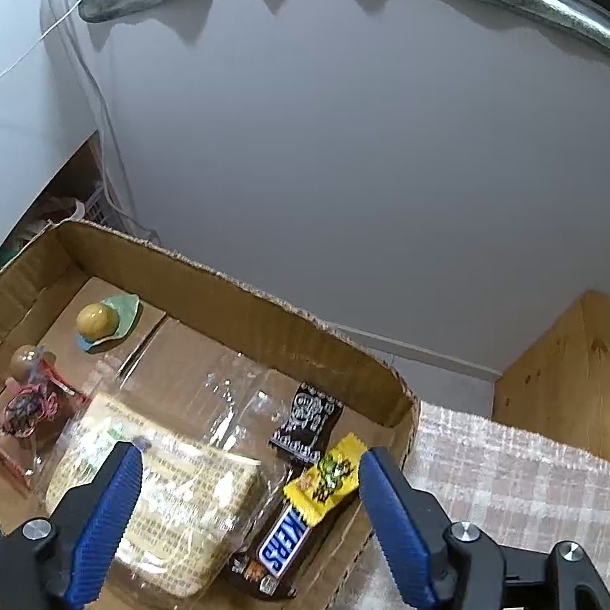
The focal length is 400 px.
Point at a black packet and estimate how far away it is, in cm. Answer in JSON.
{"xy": [305, 423], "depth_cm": 20.7}
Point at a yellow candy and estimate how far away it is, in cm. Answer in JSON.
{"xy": [326, 480], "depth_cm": 18.5}
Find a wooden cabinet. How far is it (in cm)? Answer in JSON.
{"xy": [572, 368], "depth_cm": 52.8}
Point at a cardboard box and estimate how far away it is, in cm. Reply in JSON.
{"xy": [399, 411], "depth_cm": 18.9}
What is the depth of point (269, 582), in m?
0.177
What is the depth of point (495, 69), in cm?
31.5
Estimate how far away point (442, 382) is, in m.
0.910
